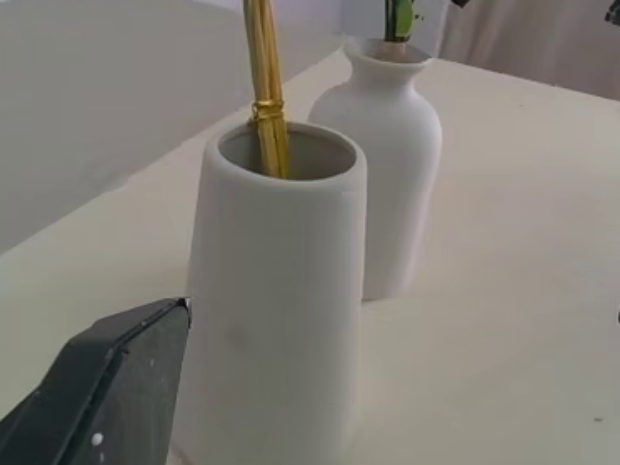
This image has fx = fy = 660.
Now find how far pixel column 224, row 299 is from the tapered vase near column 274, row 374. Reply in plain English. About 3.3 cm apart.
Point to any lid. I can't tell, because I don't see any lid.
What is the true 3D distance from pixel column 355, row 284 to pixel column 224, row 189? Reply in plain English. approx 6.4 cm
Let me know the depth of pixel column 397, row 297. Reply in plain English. About 39.2 cm.
